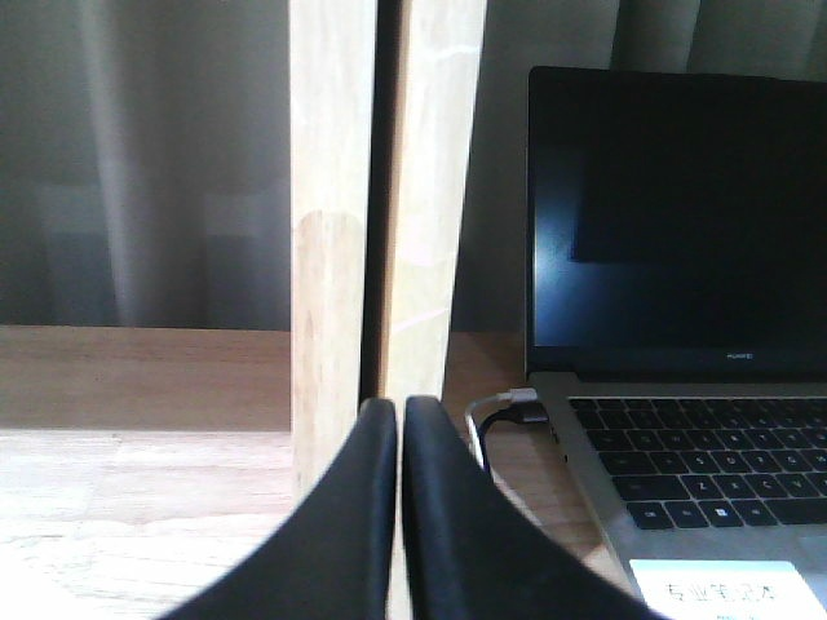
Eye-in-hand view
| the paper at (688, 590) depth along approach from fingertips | 4.4 in |
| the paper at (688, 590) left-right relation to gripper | right |
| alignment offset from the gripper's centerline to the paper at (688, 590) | right: 5.2 in, down: 6.4 in |
